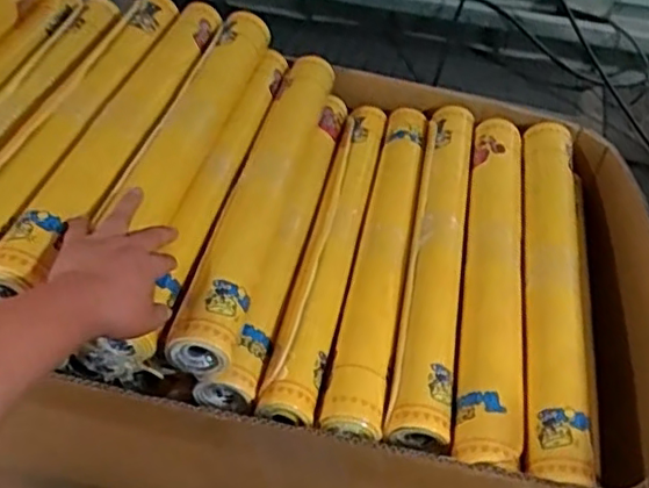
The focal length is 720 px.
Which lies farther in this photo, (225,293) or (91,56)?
(91,56)

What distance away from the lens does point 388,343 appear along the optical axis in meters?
0.734

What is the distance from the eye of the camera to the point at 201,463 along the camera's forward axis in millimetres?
639

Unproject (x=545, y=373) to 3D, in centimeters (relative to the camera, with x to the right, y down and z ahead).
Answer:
(21.1, 12.4, 69.0)

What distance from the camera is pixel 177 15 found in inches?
36.03

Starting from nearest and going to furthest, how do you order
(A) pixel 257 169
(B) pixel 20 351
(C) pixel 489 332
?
(B) pixel 20 351
(C) pixel 489 332
(A) pixel 257 169

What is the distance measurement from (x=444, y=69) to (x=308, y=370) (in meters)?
1.093

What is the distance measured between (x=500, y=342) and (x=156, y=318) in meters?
0.346

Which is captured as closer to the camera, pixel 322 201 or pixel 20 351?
pixel 20 351

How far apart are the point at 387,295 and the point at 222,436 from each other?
256 mm

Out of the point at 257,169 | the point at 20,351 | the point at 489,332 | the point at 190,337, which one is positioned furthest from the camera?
the point at 257,169

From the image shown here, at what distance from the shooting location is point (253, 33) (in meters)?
0.911

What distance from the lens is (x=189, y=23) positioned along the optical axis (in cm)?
89.6

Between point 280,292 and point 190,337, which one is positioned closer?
point 190,337

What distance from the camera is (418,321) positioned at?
753 millimetres

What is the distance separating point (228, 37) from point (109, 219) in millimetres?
383

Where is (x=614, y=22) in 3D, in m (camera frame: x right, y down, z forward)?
(0.595, -0.453, 1.497)

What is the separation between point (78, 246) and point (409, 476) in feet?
1.117

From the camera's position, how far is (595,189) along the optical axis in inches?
37.09

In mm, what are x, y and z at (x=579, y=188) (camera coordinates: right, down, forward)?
(329, -71, 935)

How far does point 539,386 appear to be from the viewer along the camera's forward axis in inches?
26.95

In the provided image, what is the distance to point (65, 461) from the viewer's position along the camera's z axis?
70.2 cm

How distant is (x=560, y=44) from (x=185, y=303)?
1.101 metres
